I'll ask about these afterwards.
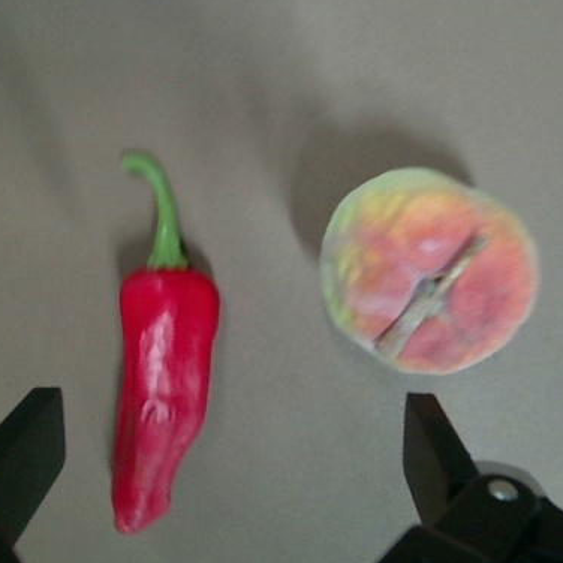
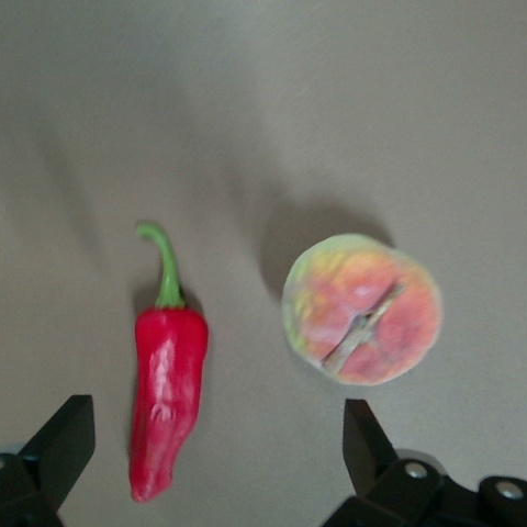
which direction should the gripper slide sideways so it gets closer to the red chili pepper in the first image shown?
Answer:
Left.
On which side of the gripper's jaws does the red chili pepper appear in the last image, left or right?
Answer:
Left.
